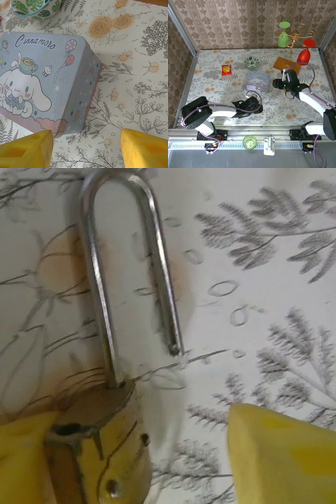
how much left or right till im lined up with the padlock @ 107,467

0.008 metres to the left

